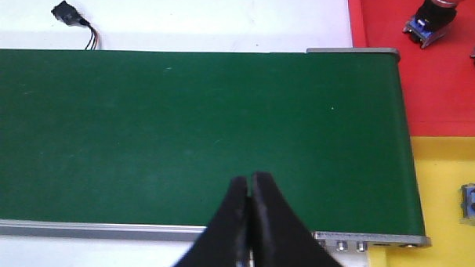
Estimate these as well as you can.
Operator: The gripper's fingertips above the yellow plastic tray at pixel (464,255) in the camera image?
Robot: Yes
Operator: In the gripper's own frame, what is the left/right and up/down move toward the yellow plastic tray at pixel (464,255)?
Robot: Right 16.8 cm and down 15.1 cm
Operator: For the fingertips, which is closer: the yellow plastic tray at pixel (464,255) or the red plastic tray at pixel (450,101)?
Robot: The yellow plastic tray
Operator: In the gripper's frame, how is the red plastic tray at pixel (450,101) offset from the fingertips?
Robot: Right 19.0 cm, down 5.9 cm and forward 24.3 cm
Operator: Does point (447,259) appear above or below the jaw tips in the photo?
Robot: Below
